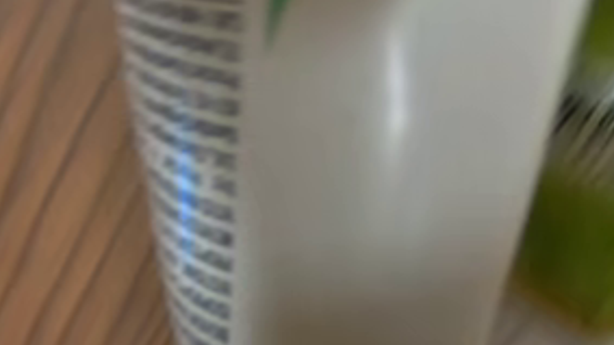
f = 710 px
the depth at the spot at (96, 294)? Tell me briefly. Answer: About 17.5 centimetres from the camera.
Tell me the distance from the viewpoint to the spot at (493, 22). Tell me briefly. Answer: The depth is 12.1 centimetres.
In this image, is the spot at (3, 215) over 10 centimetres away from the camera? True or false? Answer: true
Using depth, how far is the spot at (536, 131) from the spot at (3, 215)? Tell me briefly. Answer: That's roughly 12.4 centimetres.
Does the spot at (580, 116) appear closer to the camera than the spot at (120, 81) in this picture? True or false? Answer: true
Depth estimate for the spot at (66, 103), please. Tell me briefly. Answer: Looks like 16.0 centimetres.
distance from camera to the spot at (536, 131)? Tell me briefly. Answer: 12.5 centimetres, roughly.
